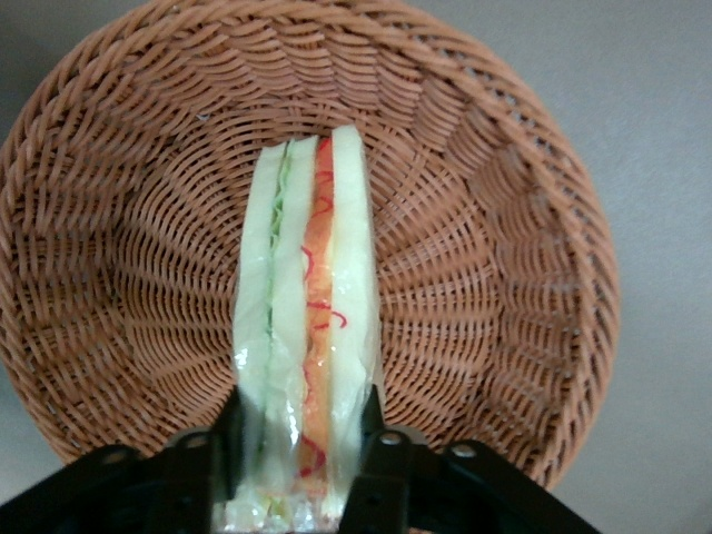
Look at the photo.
Q: Determine whether the sandwich at (303, 323) or the spot at pixel (207, 346) is closer to the camera.
A: The sandwich at (303, 323)
Q: From where this photo was taken, how far away is the spot at pixel (237, 475)?
A: ~13.9 centimeters
Q: The spot at pixel (125, 463) vs the spot at pixel (250, 128): is the first one nearer the camera? Return a boolean.
A: True
Q: What's the range from the camera to the spot at pixel (690, 405)?
A: ~24.4 centimeters
Q: Please verify whether the lens is less than 30 centimeters from the spot at pixel (389, 361). Return a boolean.
A: True
Q: Report the depth value at the spot at pixel (384, 221).
A: ~21.7 centimeters
Q: Find the real distance, not the image one, between the sandwich at (303, 323) and the spot at pixel (250, 128).
A: ~12.0 centimeters
